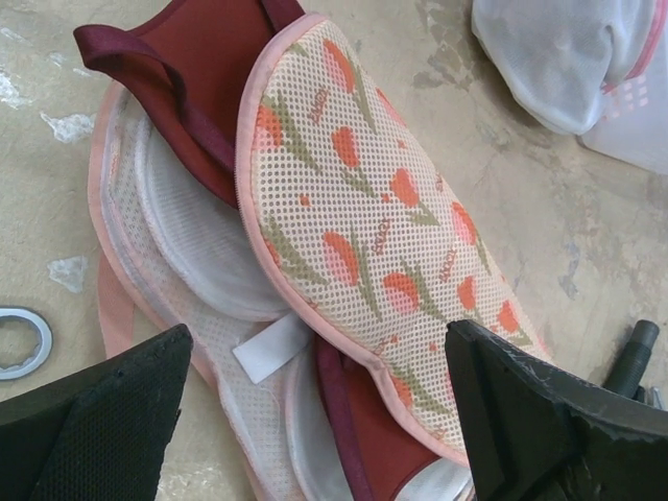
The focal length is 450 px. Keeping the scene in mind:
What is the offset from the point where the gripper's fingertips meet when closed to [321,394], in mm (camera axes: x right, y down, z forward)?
(-3, 46, 77)

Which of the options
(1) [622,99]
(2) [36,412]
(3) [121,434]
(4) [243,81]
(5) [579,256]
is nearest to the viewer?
(2) [36,412]

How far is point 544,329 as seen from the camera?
1.325 feet

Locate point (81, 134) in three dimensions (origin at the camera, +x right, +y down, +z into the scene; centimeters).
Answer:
(-12.1, -5.6, 21.9)

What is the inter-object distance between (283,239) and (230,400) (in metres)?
0.086

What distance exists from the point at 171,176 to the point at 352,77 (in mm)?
110

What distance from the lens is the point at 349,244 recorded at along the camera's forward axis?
0.230 meters

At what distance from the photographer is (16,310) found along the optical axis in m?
0.189

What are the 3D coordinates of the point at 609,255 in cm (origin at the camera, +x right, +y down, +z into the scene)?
(30.2, 0.5, 47.8)

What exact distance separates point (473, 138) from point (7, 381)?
13.64 inches

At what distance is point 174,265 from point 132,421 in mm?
104

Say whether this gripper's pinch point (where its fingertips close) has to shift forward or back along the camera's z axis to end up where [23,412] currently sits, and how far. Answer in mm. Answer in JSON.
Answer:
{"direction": "back", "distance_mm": 69}

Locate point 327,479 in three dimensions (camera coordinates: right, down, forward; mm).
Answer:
(-3, 119, 231)

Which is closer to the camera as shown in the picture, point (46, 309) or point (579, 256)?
point (46, 309)

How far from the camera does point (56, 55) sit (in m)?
0.216

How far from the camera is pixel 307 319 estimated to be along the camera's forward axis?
0.696ft

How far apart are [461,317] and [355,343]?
8.3cm

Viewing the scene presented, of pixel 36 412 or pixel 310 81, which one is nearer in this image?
pixel 36 412

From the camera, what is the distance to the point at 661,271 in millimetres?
545

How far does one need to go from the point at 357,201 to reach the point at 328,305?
2.28 inches

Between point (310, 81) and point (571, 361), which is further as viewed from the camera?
point (571, 361)

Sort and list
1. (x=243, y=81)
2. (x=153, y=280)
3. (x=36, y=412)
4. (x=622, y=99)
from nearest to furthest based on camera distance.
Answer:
(x=36, y=412), (x=153, y=280), (x=243, y=81), (x=622, y=99)

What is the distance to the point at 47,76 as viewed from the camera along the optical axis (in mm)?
213

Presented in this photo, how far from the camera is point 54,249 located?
20.8 centimetres

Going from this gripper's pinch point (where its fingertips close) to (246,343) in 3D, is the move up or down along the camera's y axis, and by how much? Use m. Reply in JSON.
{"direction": "down", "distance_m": 0.022}

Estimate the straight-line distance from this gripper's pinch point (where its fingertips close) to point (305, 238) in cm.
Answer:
7.2

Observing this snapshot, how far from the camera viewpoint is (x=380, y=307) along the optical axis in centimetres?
23.7
